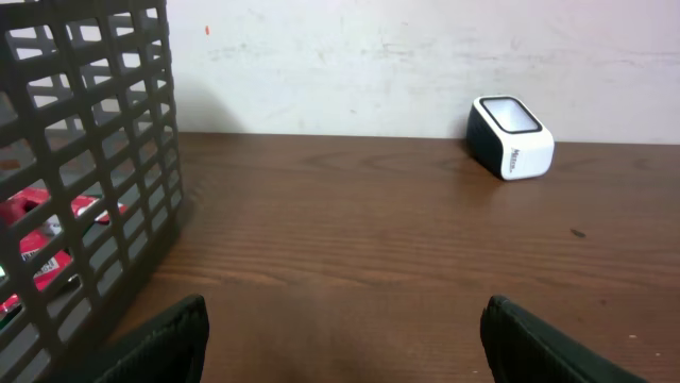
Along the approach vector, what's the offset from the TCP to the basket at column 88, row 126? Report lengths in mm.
124 mm.

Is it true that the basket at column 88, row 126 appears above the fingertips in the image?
Yes.

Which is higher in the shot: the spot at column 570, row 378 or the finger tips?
The finger tips.

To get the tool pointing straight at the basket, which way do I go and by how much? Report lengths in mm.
Left: 147 mm, up: 19 mm.

